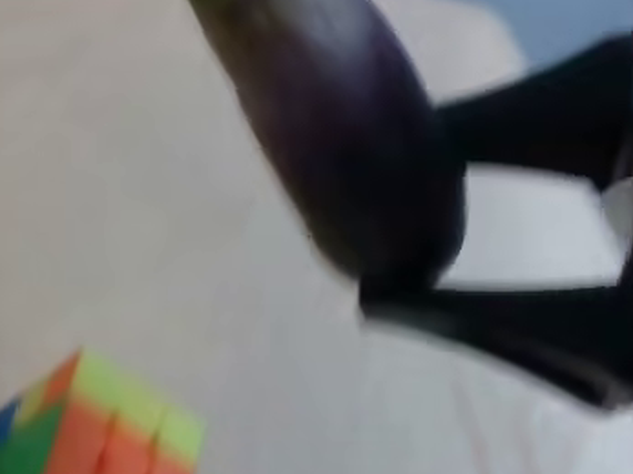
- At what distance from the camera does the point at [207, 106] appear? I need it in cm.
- Close to 59.9 cm.
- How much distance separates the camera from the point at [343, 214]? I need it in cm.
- The camera is 23.9 cm from the point at [343, 214].
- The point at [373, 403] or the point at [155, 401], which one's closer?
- That would be the point at [155, 401].
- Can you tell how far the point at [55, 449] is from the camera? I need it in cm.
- That's 34.5 cm.
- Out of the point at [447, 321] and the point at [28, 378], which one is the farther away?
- Farther: the point at [28, 378]
